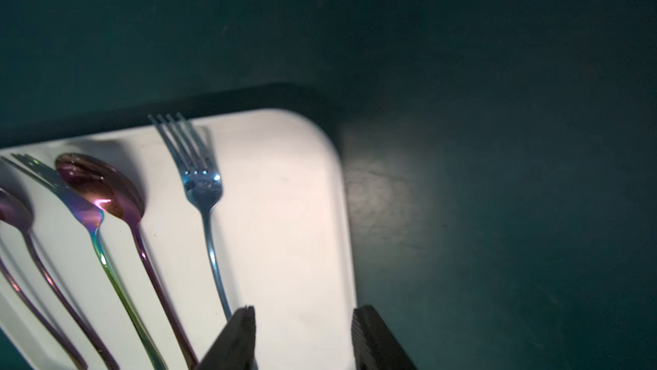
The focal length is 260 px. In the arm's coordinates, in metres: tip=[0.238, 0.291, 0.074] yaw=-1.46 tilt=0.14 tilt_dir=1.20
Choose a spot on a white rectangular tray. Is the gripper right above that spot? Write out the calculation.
White rectangular tray: pixel (280, 215)
Spot straight below the gripper: (320, 232)
Error right in the picture ≈ -0.025 m
Error up in the picture ≈ 0.009 m
Picture right, in the arm's axes = (cos(yaw), sin(yaw)) = (cos(-1.46), sin(-1.46)) = (0.111, -0.994)
Picture up, in the arm's axes = (-sin(yaw), cos(yaw)) = (0.994, 0.111)
Move = error right · picture right + error up · picture up = -0.025 · (0.111, -0.994) + 0.009 · (0.994, 0.111) = (0.006, 0.026) m
New position = tip + move = (0.238, 0.291) + (0.006, 0.026) = (0.244, 0.317) m
Length of the move = √(0.006² + 0.026²) = 0.027 m
Lined up (within 0.02 m)? 0.027 ≥ 0.02, so no
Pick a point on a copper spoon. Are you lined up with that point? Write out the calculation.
Copper spoon: pixel (90, 175)
Spot straight below the gripper: (320, 232)
Error right in the picture ≈ -0.125 m
Error up in the picture ≈ 0.034 m
Picture right, in the arm's axes = (cos(yaw), sin(yaw)) = (cos(-1.46), sin(-1.46)) = (0.111, -0.994)
Picture up, in the arm's axes = (-sin(yaw), cos(yaw)) = (0.994, 0.111)
Move = error right · picture right + error up · picture up = -0.125 · (0.111, -0.994) + 0.034 · (0.994, 0.111) = (0.020, 0.128) m
New position = tip + move = (0.238, 0.291) + (0.020, 0.128) = (0.258, 0.419) m
Length of the move = √(0.020² + 0.128²) = 0.130 m
Lined up (within 0.02 m)? 0.130 ≥ 0.02, so no
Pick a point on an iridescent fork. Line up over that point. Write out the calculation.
Iridescent fork: pixel (44, 175)
Spot straight below the gripper: (320, 232)
Error right in the picture ≈ -0.173 m
Error up in the picture ≈ 0.026 m
Picture right, in the arm's axes = (cos(yaw), sin(yaw)) = (cos(-1.46), sin(-1.46)) = (0.111, -0.994)
Picture up, in the arm's axes = (-sin(yaw), cos(yaw)) = (0.994, 0.111)
Move = error right · picture right + error up · picture up = -0.173 · (0.111, -0.994) + 0.026 · (0.994, 0.111) = (0.007, 0.175) m
New position = tip + move = (0.238, 0.291) + (0.007, 0.175) = (0.245, 0.466) m
Length of the move = √(0.007² + 0.175²) = 0.175 m
Lined up before the move (within 0.02 m)? 0.175 ≥ 0.02, so no
